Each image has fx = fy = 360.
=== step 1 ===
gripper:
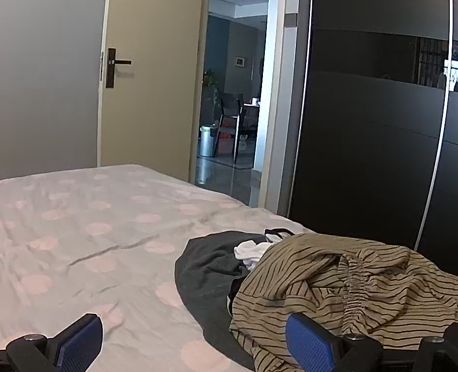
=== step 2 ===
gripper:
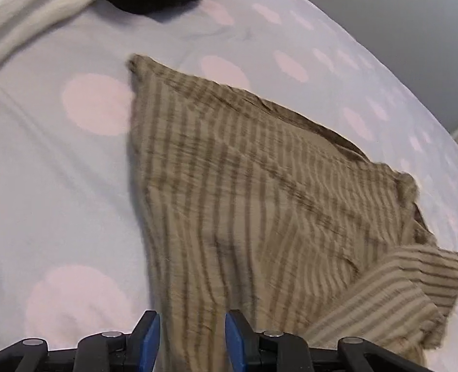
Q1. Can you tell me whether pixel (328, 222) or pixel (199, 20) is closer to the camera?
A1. Pixel (328, 222).

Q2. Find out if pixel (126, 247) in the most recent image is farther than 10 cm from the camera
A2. Yes.

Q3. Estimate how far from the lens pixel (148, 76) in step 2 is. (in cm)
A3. 30.6 cm.

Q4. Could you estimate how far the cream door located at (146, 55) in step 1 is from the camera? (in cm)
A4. 222.4 cm.

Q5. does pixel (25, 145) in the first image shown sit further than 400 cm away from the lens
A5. No.

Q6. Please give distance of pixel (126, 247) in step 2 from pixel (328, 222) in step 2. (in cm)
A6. 20.1 cm.

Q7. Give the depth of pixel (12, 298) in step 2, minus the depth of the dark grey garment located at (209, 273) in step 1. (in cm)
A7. -50.3 cm.

